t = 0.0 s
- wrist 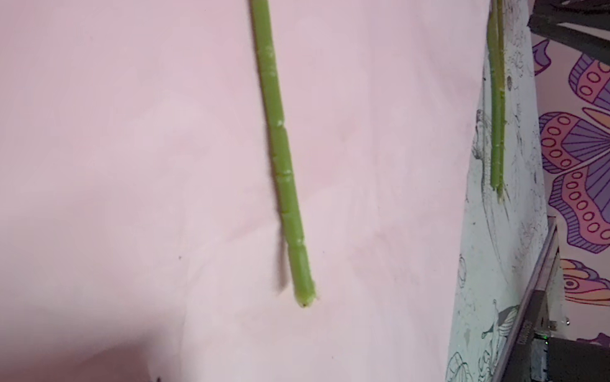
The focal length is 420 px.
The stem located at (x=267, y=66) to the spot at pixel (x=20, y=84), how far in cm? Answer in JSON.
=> {"value_cm": 7.2}
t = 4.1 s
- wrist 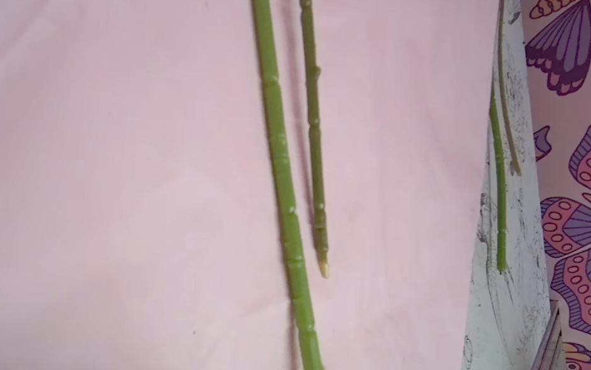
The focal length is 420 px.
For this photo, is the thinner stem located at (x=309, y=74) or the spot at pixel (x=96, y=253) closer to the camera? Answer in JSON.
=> {"value": "spot at pixel (x=96, y=253)"}
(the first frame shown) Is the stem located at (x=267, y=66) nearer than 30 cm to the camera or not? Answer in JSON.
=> {"value": true}
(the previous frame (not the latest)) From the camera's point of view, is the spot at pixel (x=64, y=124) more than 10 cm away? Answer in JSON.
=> {"value": false}
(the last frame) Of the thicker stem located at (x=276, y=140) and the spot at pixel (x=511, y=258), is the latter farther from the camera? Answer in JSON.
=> {"value": true}
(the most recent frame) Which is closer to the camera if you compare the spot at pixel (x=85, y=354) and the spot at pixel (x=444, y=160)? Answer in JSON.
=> {"value": "spot at pixel (x=85, y=354)"}
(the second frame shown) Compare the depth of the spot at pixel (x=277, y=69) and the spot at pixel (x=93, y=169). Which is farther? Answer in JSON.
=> {"value": "spot at pixel (x=277, y=69)"}
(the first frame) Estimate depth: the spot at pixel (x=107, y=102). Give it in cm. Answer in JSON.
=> {"value_cm": 8.1}
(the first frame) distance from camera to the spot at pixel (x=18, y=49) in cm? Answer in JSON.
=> {"value_cm": 6.5}
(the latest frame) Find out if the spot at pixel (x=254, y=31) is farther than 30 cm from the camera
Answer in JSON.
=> {"value": false}
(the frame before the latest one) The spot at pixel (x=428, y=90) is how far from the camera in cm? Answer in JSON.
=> {"value_cm": 24.5}
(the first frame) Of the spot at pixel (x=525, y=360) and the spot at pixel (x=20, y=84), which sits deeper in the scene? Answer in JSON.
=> {"value": "spot at pixel (x=525, y=360)"}
